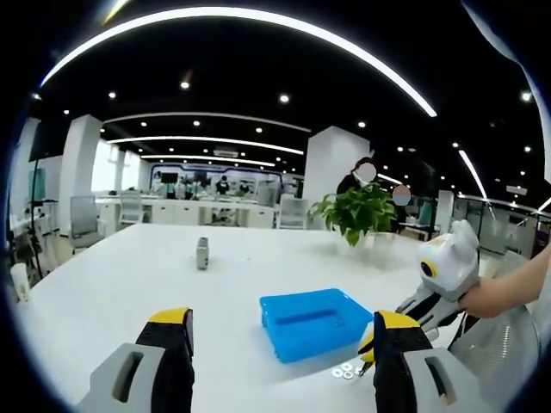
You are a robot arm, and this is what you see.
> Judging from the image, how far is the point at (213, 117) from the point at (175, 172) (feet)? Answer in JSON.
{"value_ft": 7.7}
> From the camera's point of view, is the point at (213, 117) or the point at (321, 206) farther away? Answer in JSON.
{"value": "point at (213, 117)"}
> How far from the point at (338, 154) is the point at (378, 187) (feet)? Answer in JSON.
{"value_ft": 9.2}
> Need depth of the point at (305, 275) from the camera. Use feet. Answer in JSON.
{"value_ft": 1.8}
